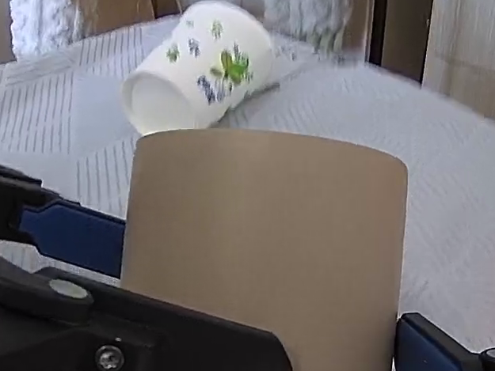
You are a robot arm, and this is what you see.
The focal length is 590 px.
the white floral cup at (215, 60)_width (cm): 6
the white floral cup at (215, 60) estimated length (cm): 10
more distant: the plain tan paper cup at (268, 232) or the white floral cup at (215, 60): white floral cup
